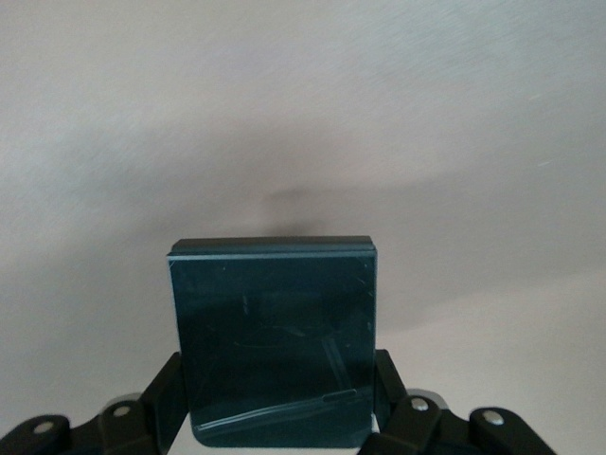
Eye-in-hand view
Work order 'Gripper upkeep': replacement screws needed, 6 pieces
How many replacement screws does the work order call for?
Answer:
6 pieces
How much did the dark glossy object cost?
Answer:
The photo can't tell me that.
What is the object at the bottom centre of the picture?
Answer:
It is a dark, glossy, squarish object with rounded lower corners, though its exact identity isn't clear.
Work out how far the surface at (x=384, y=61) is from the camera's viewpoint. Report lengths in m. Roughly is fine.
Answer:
0.16
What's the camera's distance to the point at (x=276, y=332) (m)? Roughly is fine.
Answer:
0.12
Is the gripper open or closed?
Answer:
The gripper looks partly open, with its two black jaws apart on either side of an object.
